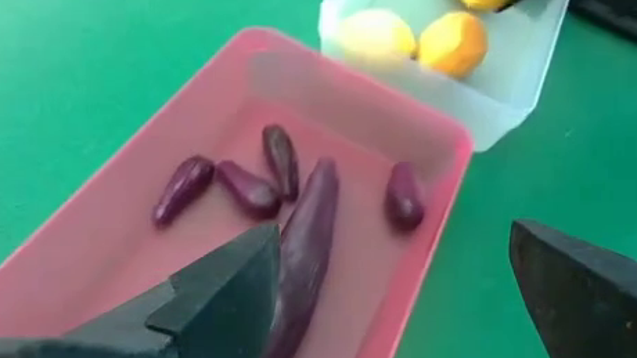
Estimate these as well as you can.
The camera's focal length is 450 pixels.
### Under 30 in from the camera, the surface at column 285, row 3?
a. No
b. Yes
b

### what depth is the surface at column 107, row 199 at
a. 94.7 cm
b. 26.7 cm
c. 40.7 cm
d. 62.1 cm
b

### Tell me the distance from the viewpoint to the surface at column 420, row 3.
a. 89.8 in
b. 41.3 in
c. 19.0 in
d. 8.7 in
c

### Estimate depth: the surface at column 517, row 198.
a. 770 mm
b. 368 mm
b

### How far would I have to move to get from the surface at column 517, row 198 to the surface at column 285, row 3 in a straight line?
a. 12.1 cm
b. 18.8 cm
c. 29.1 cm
c

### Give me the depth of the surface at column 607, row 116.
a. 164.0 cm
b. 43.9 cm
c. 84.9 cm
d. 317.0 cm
b

